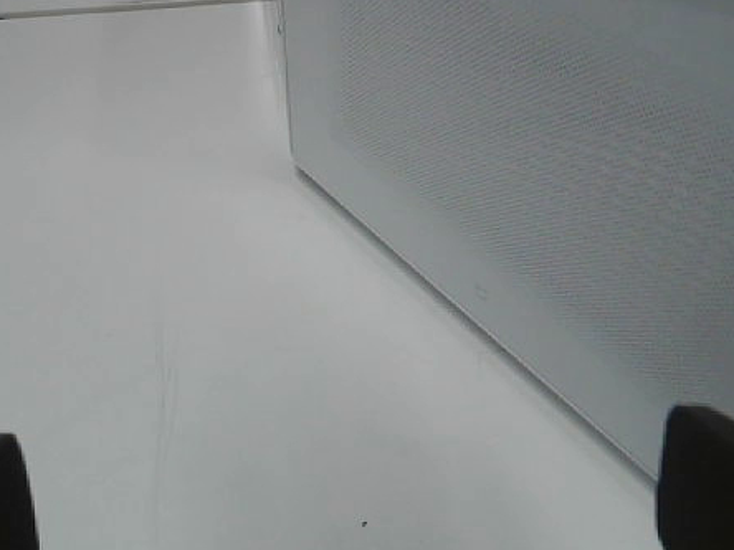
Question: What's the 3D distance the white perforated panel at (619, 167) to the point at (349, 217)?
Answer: Estimated: 23.0 centimeters.

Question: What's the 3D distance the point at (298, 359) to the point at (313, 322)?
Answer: Estimated: 2.6 centimeters.

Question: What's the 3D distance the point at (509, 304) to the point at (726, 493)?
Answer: Estimated: 31.7 centimeters.

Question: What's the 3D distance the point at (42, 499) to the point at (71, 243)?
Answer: Estimated: 17.3 centimeters.

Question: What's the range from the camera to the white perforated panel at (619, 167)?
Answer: Approximately 31.5 centimeters.

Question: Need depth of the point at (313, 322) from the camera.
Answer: Around 46.0 centimeters.

